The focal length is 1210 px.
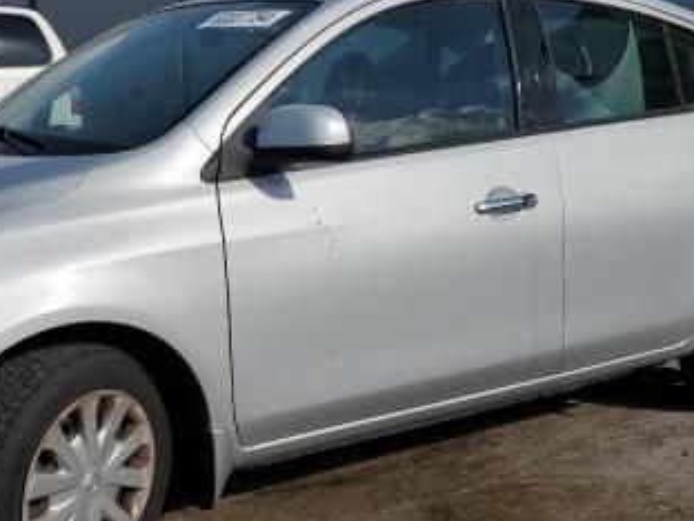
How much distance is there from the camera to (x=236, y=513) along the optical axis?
379cm

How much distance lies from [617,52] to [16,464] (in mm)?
2566

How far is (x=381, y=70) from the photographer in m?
3.73

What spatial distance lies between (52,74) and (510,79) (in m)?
1.61

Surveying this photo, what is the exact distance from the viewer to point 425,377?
369 centimetres

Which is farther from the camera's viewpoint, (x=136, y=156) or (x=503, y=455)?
(x=503, y=455)

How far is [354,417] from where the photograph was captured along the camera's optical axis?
360cm

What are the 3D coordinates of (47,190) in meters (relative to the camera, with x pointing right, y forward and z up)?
(-0.78, 3.10, 0.18)

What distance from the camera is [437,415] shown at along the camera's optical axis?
12.6 ft

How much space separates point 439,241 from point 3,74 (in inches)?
264

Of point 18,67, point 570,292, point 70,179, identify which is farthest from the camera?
point 18,67

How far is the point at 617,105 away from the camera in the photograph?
425 centimetres

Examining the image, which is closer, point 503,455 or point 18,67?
point 503,455

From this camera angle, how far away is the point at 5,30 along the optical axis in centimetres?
967

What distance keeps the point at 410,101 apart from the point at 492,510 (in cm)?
130

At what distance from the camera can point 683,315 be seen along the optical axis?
4.43 metres

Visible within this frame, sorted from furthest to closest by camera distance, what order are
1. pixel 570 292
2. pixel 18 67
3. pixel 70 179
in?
pixel 18 67
pixel 570 292
pixel 70 179

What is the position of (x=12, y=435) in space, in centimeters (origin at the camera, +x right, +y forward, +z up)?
(-80, 284, -42)

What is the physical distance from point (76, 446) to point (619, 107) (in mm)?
2262

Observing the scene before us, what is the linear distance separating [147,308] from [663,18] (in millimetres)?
2421

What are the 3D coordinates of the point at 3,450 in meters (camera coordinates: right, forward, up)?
(-0.82, 2.82, -0.45)

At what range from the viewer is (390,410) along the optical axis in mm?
3671

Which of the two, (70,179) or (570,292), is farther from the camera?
(570,292)
